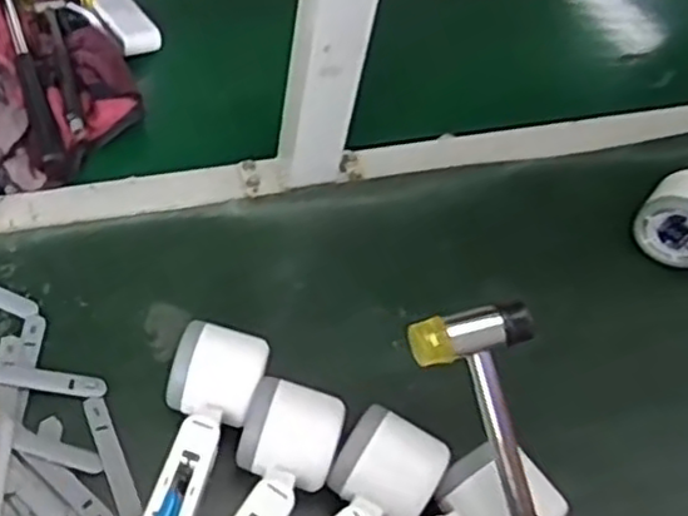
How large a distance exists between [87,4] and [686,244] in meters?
0.55

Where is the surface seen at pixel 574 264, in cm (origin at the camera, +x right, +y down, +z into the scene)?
(16.9, 0.6, 65.1)

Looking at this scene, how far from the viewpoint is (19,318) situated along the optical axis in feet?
1.71

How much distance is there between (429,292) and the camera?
60.2 cm

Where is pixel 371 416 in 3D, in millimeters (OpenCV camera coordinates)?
(13, 95, 480)

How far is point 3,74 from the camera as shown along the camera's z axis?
2.091 feet

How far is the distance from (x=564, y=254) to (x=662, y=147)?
169 millimetres

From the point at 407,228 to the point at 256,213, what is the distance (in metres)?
0.11

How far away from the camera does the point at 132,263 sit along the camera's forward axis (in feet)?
1.89

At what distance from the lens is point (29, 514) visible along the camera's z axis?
0.43 meters

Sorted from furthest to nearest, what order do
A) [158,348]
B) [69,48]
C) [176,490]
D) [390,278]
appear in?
[69,48] → [390,278] → [158,348] → [176,490]

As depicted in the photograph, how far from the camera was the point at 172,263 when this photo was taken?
58.7 centimetres

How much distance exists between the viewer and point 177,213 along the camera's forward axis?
0.59 meters

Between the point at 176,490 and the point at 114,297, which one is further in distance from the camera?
the point at 114,297

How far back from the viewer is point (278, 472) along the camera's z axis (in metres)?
0.45

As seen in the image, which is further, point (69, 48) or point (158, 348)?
point (69, 48)

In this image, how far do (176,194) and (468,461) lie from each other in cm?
30.6

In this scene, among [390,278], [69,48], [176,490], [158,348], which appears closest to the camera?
[176,490]

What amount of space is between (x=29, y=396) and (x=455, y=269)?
0.33m

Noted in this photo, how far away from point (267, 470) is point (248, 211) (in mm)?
222

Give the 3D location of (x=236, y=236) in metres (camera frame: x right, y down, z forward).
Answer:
(-0.086, -0.017, 0.598)

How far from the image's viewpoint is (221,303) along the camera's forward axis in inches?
23.05
